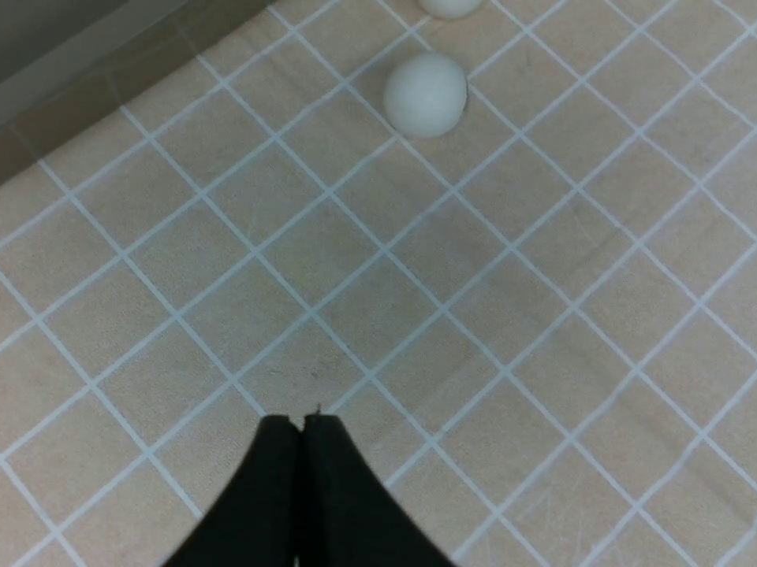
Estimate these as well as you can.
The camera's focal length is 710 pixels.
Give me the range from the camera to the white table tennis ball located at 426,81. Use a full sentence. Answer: Seen from the camera, the white table tennis ball located at 426,81 lies at a depth of 32.8 centimetres.
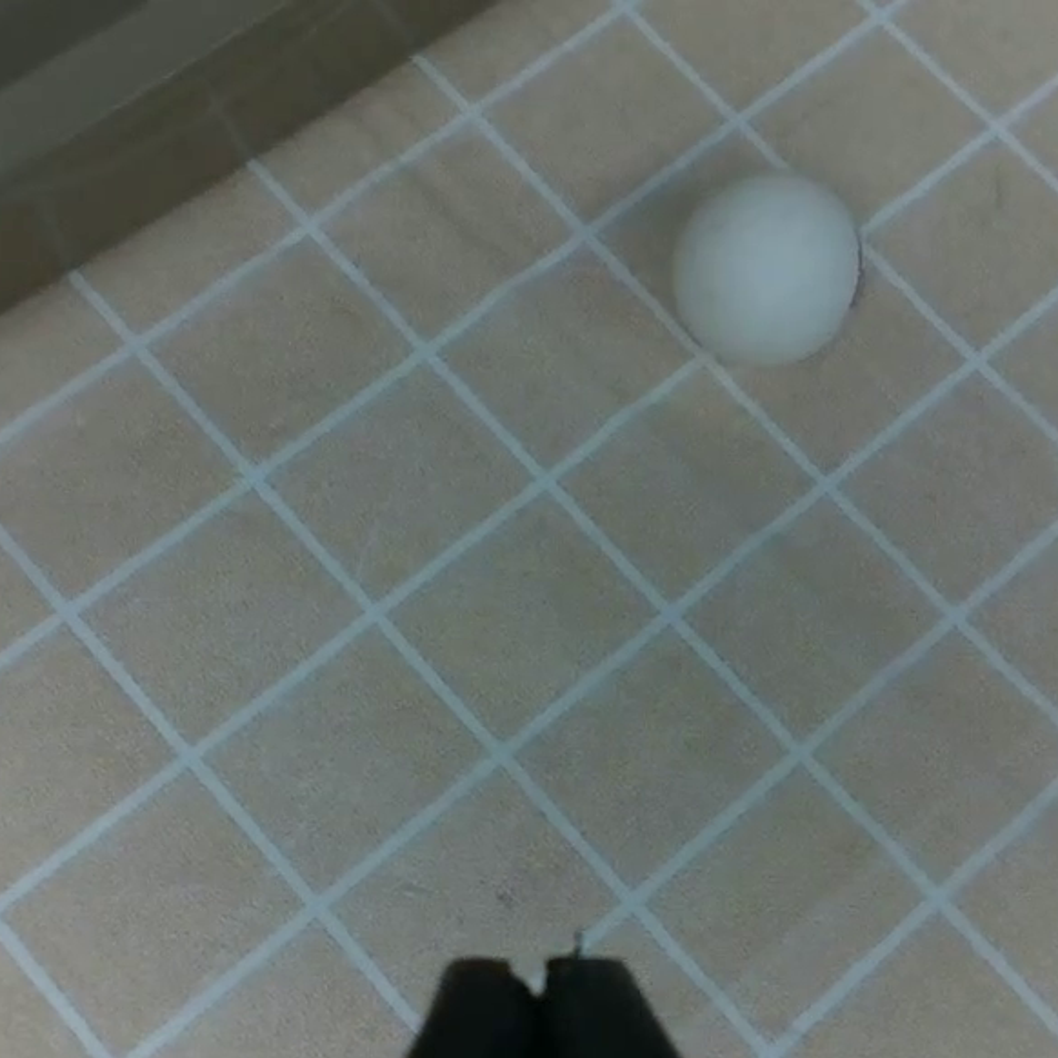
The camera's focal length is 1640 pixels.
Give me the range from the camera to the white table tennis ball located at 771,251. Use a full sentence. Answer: Seen from the camera, the white table tennis ball located at 771,251 lies at a depth of 33.4 centimetres.
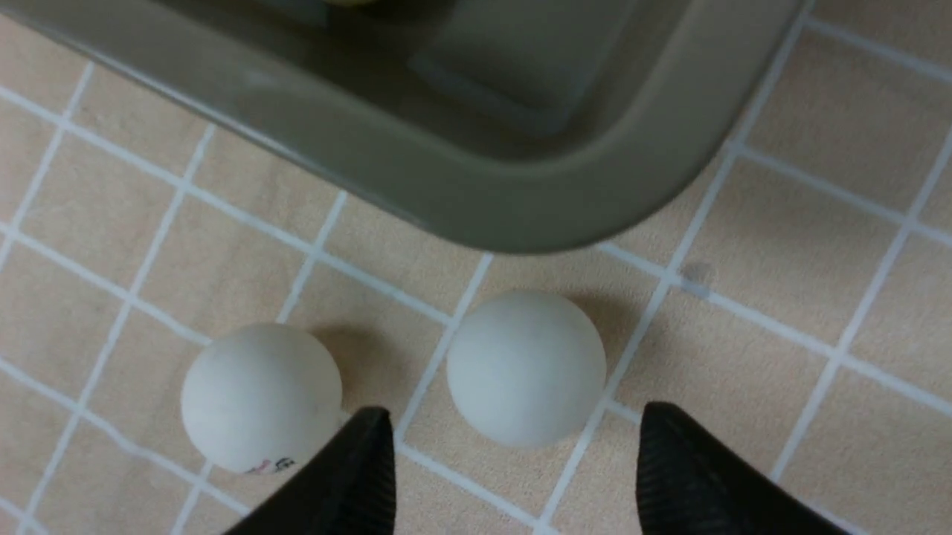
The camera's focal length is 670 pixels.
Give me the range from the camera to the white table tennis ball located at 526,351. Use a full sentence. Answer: Seen from the camera, the white table tennis ball located at 526,351 lies at a depth of 15.7 centimetres.
